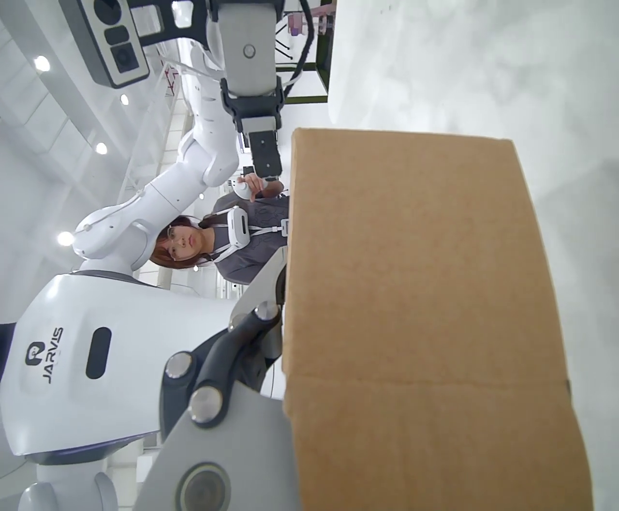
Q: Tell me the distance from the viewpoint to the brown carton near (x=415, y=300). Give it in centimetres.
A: 5.9
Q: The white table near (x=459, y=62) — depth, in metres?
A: 0.172
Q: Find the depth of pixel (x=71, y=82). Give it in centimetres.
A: 357.4
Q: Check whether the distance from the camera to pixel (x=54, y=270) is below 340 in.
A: yes
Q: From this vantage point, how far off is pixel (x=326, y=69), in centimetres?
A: 100.1
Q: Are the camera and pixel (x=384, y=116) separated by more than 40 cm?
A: no
